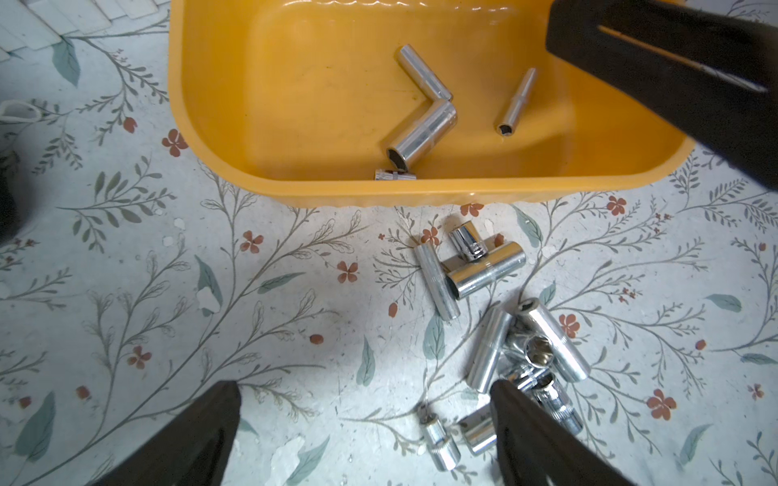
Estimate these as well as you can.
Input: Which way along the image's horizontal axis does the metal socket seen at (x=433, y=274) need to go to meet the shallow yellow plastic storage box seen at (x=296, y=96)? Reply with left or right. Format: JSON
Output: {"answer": "left"}
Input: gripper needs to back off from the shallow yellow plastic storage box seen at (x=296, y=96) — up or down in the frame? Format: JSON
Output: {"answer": "down"}
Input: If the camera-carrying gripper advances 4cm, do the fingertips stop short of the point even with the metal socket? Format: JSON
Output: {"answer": true}
